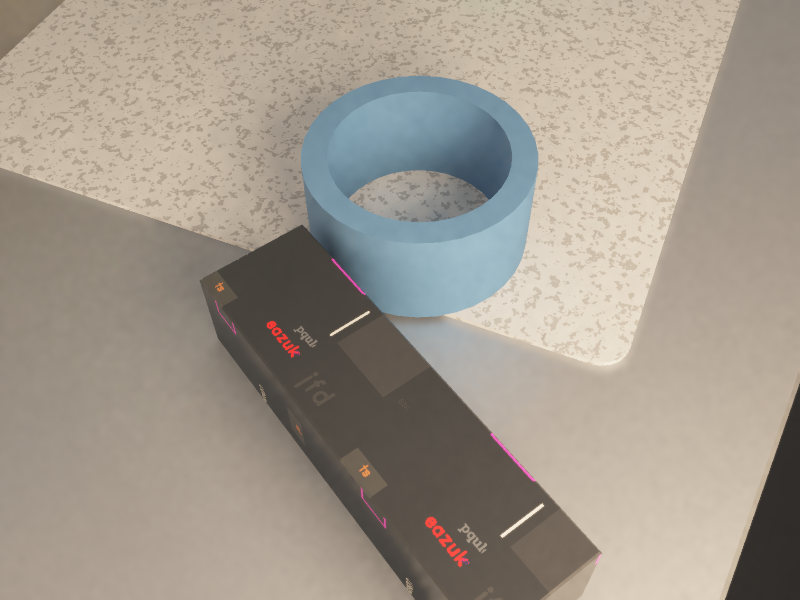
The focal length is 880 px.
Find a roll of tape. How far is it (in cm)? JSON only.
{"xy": [422, 141], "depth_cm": 40.5}
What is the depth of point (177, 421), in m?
0.34
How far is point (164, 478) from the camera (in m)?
0.33
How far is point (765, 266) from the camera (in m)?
0.39
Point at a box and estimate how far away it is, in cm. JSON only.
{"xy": [392, 433], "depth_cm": 29.3}
